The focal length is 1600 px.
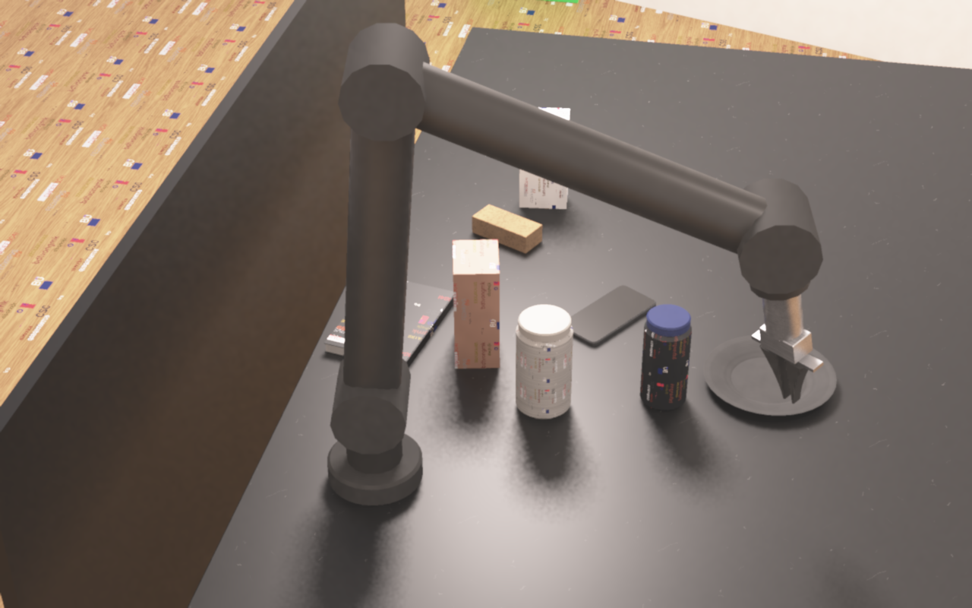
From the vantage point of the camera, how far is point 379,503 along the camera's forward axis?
2100 mm

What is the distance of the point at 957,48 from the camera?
4588mm

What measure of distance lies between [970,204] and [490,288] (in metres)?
0.944

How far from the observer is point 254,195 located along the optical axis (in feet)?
8.166

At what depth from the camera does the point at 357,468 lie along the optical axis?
2.109 m

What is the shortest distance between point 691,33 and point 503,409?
2.858m

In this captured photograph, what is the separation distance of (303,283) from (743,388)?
87.2 centimetres

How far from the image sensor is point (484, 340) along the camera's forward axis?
2.320 metres

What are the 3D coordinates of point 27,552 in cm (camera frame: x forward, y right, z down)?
(183.3, -52.5, 28.5)

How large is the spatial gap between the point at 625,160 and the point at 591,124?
44.78 inches

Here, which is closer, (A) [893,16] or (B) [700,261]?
(B) [700,261]

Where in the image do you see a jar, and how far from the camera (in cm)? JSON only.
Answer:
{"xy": [665, 357], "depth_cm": 220.5}

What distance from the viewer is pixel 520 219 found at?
2626mm

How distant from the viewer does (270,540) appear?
2054 mm

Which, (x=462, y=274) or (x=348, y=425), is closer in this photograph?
(x=348, y=425)

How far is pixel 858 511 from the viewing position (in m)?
2.093

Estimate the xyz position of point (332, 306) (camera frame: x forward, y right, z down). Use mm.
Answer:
(3021, -289, 5)

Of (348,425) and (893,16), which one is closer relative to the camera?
(348,425)
